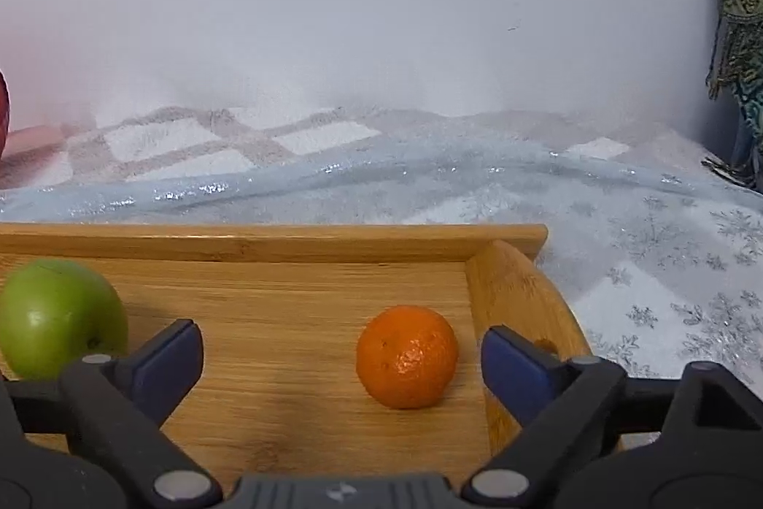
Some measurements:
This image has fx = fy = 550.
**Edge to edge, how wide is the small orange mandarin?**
Approximately 4.0 centimetres

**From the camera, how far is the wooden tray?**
Approximately 28.2 centimetres

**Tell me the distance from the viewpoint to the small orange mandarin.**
Approximately 19.0 centimetres

